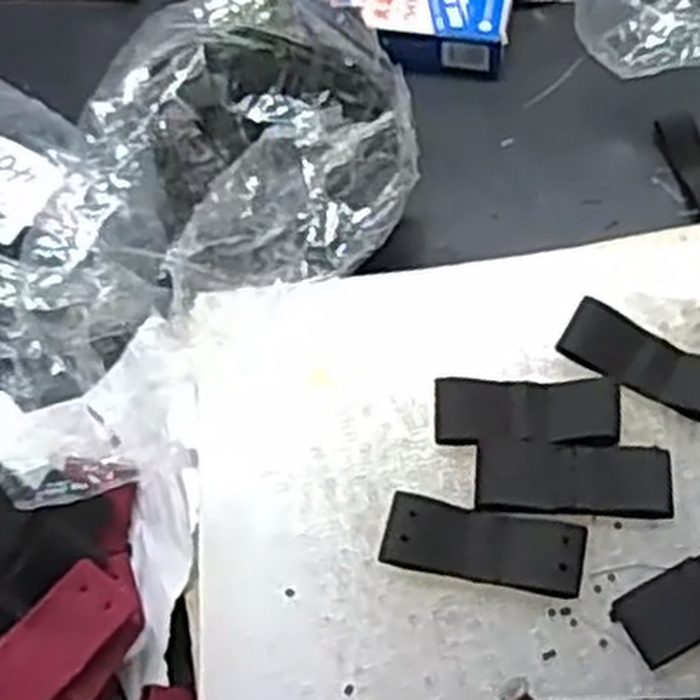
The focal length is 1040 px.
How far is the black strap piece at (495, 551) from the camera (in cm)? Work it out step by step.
Edges: (384, 528), (582, 566)
Real size ≈ 6.8 cm
Size in the image = sqrt((582 - 384)^2 + (566 - 528)^2) = 202 px
Depth = focal length * real size / size in the image = 1040 * 6.8 / 202 = 35.0 cm
